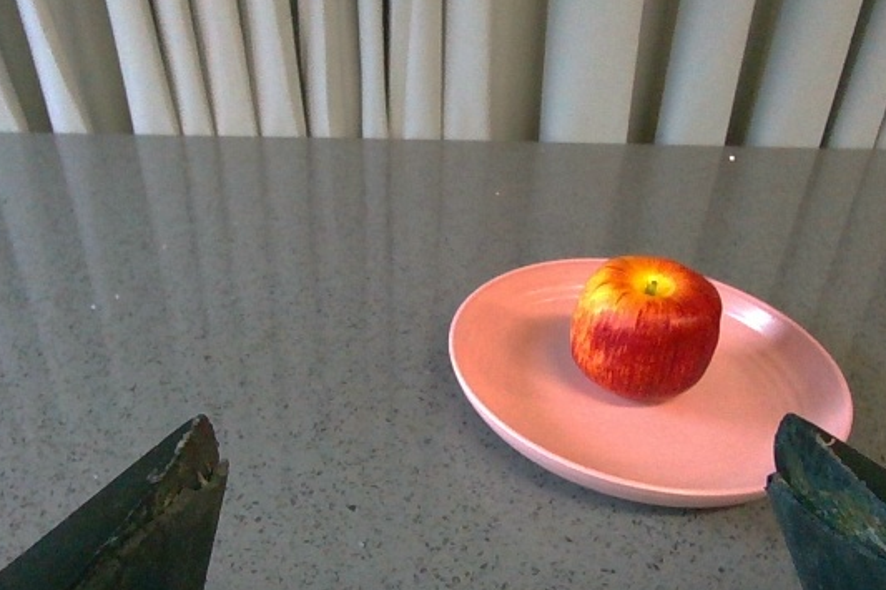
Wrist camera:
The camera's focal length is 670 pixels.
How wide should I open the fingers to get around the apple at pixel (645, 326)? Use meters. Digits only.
0.068

